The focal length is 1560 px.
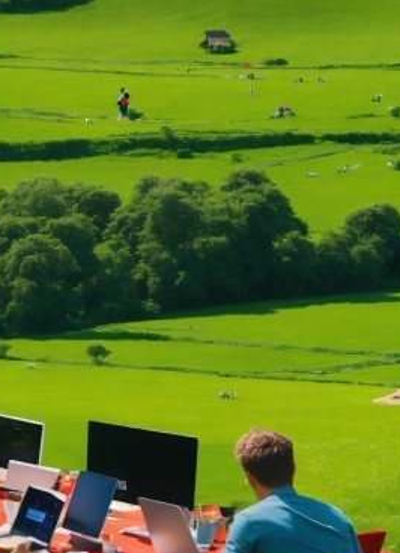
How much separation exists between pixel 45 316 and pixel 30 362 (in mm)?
10764

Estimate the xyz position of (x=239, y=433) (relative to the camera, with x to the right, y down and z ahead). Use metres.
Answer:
(0.81, 3.20, 31.85)

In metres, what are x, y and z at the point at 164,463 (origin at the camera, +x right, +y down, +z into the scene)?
(-0.29, 1.54, 12.86)

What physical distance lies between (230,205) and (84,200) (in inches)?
268

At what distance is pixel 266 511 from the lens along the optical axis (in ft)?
35.2

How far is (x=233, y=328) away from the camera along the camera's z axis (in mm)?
60920

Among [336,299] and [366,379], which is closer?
[366,379]

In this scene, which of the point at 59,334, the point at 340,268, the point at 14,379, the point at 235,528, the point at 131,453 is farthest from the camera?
the point at 340,268

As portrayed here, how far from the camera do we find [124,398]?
40565mm

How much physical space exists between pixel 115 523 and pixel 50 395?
28168 mm

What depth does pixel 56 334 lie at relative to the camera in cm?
6007

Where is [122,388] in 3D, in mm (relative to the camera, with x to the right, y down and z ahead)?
(-2165, 3134, 43559)

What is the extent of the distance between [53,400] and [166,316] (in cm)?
2557

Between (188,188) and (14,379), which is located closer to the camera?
(14,379)

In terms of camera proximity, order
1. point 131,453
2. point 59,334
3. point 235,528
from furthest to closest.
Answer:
point 59,334
point 131,453
point 235,528

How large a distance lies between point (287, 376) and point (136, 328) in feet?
39.5

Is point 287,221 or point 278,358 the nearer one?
point 278,358

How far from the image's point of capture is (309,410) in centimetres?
3714

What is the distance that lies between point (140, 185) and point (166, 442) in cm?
6184

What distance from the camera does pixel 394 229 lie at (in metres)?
73.6

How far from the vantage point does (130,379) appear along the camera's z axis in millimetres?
46255

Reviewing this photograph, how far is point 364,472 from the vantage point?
21791 millimetres

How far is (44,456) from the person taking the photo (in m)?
28.5
